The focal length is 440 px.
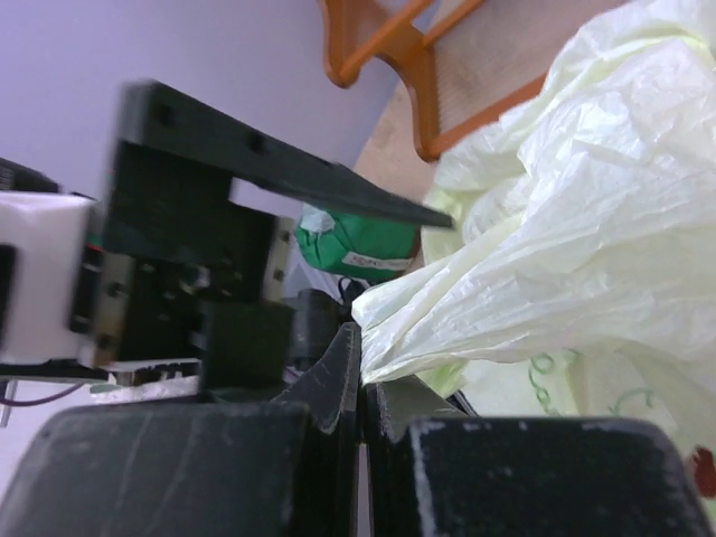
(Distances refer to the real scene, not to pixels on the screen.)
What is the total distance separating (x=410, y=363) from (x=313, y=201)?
0.095 meters

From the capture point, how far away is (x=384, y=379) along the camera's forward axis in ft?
0.302

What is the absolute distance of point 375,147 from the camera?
0.663 meters

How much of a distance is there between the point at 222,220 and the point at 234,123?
46 millimetres

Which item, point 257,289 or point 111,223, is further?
point 257,289

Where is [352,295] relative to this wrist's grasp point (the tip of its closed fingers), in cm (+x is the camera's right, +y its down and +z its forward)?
(-1.8, 1.1, 46.7)

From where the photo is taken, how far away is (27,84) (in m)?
0.485

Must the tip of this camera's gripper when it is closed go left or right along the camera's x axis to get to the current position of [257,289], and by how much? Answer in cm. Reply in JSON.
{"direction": "left", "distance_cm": 5.2}

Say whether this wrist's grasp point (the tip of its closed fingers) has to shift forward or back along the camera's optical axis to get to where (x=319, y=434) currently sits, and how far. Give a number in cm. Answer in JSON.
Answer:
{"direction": "back", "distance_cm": 10.9}

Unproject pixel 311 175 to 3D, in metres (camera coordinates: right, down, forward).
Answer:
(-0.021, -0.038, 0.169)

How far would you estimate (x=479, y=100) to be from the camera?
1.684 ft

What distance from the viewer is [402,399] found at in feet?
0.266

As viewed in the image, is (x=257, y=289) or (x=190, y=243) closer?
(x=190, y=243)

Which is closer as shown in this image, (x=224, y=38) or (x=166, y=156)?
(x=166, y=156)

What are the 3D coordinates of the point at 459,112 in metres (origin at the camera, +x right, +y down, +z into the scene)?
(0.113, -0.200, 0.537)

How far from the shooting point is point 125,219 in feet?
0.528

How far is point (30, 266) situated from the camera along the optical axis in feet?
0.505

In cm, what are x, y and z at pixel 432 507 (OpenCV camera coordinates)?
(0.4, 1.6, 3.0)

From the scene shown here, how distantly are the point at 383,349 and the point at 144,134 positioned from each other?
0.357 feet

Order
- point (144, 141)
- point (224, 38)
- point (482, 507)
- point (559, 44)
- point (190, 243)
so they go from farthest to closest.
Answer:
point (224, 38)
point (559, 44)
point (190, 243)
point (144, 141)
point (482, 507)

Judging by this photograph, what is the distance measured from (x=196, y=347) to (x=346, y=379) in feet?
0.426

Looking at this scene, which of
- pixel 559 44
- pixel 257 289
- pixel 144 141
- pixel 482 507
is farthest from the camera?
pixel 559 44

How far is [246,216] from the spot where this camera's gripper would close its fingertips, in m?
0.091

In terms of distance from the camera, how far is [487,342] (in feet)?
0.379

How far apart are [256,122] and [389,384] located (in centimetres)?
60.6

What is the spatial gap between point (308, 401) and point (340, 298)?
56.9 centimetres

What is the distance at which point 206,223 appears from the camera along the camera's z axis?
0.603ft
